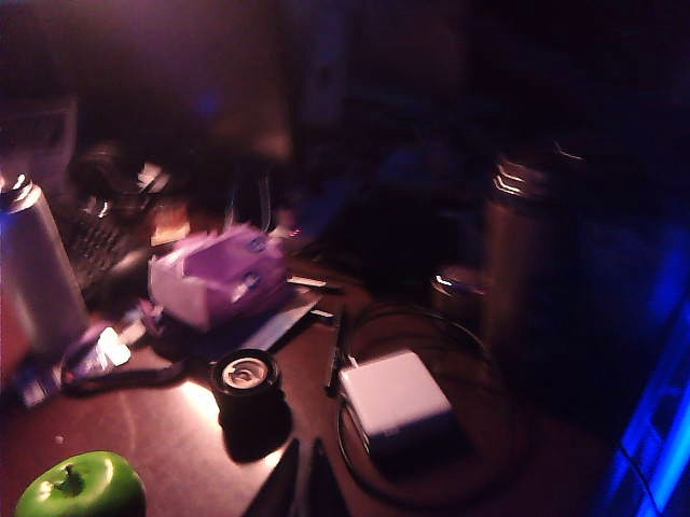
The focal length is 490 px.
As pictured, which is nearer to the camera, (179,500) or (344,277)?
(179,500)

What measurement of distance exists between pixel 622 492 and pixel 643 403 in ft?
0.336

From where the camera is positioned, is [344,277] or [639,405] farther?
[344,277]

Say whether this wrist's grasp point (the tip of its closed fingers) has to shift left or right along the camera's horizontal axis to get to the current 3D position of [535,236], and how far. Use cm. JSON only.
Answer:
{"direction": "right", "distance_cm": 15.6}

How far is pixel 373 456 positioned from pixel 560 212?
24.6 centimetres

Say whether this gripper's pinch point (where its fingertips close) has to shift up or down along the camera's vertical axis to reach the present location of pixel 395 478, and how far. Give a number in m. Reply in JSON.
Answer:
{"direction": "down", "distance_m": 0.139}

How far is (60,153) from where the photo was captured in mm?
1007

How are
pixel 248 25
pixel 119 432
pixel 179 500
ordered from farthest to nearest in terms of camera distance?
pixel 248 25 → pixel 119 432 → pixel 179 500

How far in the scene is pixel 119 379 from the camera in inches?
19.82

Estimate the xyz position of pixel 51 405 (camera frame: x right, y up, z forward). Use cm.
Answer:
(-29.4, -14.6, 48.2)

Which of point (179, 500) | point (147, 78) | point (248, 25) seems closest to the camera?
point (179, 500)

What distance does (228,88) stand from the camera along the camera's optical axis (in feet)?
2.223

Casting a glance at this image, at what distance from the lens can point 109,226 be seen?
29.26 inches

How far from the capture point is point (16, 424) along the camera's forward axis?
18.20 inches

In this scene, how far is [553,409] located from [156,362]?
1.309 feet

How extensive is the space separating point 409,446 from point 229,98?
51.9 centimetres

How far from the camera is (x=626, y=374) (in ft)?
1.531

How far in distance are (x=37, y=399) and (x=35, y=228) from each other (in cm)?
16.8

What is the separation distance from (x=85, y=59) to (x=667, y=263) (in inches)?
39.66

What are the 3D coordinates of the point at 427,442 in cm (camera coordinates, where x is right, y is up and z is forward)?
(6.4, -15.6, 41.3)

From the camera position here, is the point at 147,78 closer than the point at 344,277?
No

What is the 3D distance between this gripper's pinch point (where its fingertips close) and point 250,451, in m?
0.359

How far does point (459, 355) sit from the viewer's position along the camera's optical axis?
20.01 inches

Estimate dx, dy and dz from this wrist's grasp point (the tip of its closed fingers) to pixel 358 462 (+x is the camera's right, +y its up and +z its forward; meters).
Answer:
(0.015, -0.132, 0.309)

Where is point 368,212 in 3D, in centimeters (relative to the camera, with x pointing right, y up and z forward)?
(2.7, 7.0, 77.3)

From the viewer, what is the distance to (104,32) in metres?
0.846

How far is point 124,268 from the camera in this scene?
60.9 centimetres
